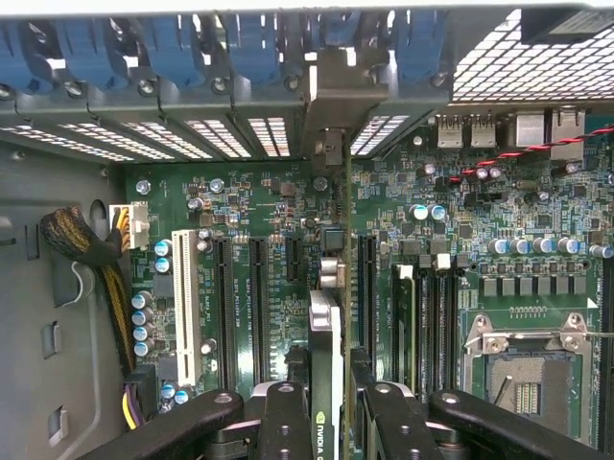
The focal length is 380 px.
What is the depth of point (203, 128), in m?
0.13
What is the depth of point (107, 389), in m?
0.20
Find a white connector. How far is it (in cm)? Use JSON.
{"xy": [184, 239], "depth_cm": 20.2}
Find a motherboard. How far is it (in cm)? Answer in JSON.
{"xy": [478, 270], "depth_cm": 21.8}
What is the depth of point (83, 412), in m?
0.18
